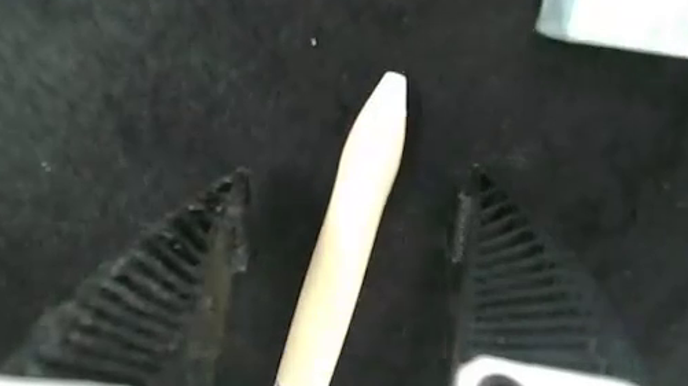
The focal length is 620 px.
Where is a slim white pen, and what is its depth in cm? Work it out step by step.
Location: (376, 124)
Edges: (313, 255), (366, 271)
Size in pixels = √((366 - 313)² + (271 - 255)²) = 55 px
Physical size ≈ 1.2 cm
Distance = focal length · physical size / size in pixels = 620 · 1.2 / 55 = 13.5 cm
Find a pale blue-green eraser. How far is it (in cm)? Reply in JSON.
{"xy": [644, 6], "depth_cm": 11.5}
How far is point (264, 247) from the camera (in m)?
0.140
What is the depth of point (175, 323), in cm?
9.3
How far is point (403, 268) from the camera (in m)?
0.139
